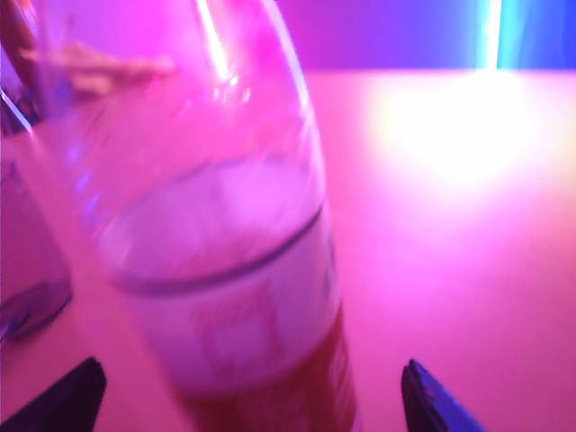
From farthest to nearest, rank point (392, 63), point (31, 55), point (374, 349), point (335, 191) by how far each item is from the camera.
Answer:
1. point (392, 63)
2. point (31, 55)
3. point (335, 191)
4. point (374, 349)

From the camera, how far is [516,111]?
1.432 feet

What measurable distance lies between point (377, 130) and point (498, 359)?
0.308 meters

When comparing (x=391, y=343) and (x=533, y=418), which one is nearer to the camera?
(x=533, y=418)

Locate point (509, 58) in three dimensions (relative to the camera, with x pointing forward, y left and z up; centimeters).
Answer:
(153.4, -80.8, 58.5)

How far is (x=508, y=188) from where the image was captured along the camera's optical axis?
12.77 inches

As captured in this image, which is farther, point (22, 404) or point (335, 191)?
point (335, 191)

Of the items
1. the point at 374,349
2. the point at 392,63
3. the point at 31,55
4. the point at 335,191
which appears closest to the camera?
the point at 374,349

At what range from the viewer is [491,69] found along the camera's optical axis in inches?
62.70

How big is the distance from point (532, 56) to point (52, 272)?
169.8cm

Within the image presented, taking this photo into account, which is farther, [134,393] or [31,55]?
[31,55]

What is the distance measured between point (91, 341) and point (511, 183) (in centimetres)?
33.2

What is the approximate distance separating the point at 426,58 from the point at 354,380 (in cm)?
175.9

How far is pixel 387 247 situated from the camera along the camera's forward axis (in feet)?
0.960

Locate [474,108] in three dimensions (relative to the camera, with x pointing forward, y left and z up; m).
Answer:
(0.462, -0.204, 0.119)

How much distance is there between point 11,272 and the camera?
0.850 feet

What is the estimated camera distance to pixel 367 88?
23.19 inches

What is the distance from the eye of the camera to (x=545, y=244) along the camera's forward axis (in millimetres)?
266

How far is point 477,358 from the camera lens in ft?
0.682

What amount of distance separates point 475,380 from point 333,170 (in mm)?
246

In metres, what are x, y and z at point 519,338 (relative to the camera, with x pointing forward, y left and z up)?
(0.213, -0.117, -0.064)

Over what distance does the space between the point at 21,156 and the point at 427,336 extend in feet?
2.170

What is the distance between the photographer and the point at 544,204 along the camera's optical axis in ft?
0.983
